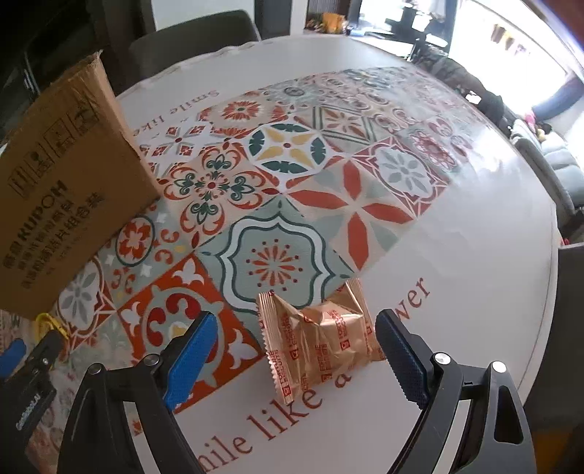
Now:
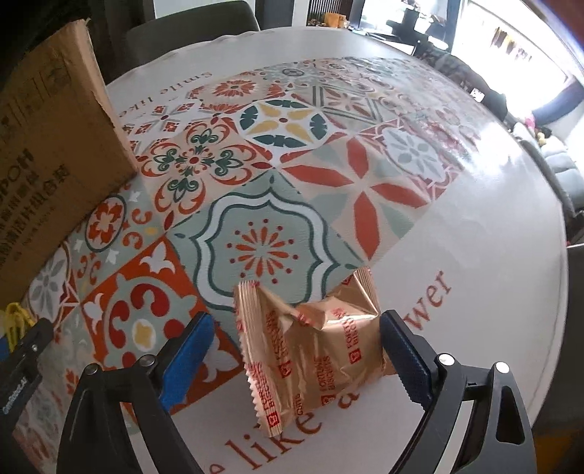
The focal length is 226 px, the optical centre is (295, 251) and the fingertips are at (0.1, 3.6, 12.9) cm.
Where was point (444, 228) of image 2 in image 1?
[427, 240]
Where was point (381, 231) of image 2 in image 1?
[370, 246]
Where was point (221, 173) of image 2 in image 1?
[237, 198]
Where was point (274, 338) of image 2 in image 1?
[286, 332]
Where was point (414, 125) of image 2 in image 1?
[406, 142]
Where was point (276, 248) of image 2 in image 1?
[285, 263]
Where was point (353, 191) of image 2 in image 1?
[348, 212]
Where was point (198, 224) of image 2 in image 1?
[221, 243]
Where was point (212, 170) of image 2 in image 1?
[228, 195]
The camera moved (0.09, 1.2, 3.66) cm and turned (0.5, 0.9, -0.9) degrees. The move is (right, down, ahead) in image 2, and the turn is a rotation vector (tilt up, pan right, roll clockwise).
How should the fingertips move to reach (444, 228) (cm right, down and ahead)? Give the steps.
Same point in image 1: (427, 240)
Lens distortion: too large to triangulate
Depth by eye: about 15.6 cm
Right of the camera: about 12.2 cm
Down from the camera: about -1.9 cm
Offset = (right, down, depth) - fingertips = (12.2, -1.9, 15.6) - (0.1, 3.6, 12.9) = (12.1, -5.5, 2.7) cm
Between the fingers? no
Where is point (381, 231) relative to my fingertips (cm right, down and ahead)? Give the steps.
Same point in image 1: (370, 246)
Lens distortion: small
Corrected for the turn = (370, 246) rotated by (-0.5, -0.9, 0.9) degrees = (366, 249)
Parallax in y = 249 - 231 = 18 px
Pixels from centre = 249 - 251 = -2 px
Depth = (focal length * move down - pixels from centre * move ahead) / parallax = (226 * 1.2 - (-2) * 3.66) / 18 = (271.2 - (-7.32)) / 18 = 278.52 / 18 = 15.5 cm
Right of the camera: about 6.2 cm
Down from the camera: about -1.4 cm
Offset = (right, down, depth) - fingertips = (6.2, -1.4, 15.5) - (0.1, 3.6, 12.9) = (6.1, -5.0, 2.6) cm
Between the fingers? no
